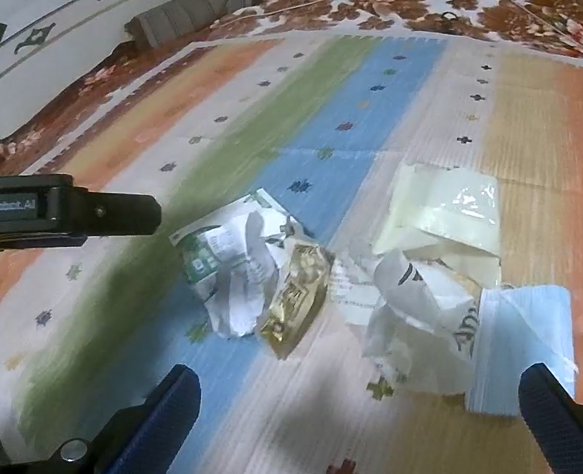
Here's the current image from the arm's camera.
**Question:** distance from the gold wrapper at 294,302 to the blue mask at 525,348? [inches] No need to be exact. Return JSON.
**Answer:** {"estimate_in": 6}

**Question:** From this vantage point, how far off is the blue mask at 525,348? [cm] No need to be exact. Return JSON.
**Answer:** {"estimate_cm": 20}

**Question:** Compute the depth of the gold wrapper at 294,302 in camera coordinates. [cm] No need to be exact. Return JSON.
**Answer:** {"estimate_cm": 26}

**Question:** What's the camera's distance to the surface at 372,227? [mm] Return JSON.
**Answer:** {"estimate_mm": 327}

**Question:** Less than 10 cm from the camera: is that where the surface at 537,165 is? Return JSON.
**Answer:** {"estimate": false}

